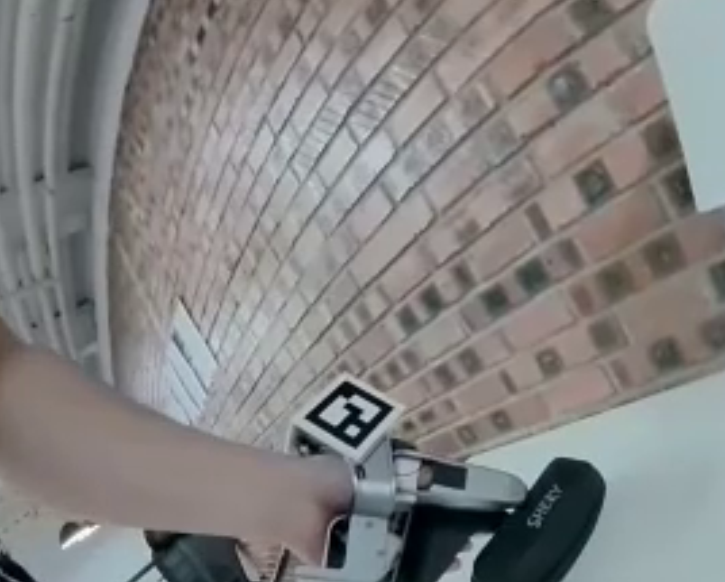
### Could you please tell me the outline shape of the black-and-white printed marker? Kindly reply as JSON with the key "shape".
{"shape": "square"}

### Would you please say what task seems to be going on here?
Someone appears to be using a hand-held gripper device to hold or move a dark case.

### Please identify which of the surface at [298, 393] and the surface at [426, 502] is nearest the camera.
Checking the surface at [298, 393] against the surface at [426, 502], the one with less depth is the surface at [426, 502].

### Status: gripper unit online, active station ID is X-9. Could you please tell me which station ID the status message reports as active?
The active station ID is X-9.

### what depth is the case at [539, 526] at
The depth of the case at [539, 526] is 0.254 meters.

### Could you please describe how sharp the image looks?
The image looks rather soft and slightly blurry, with little fine detail.

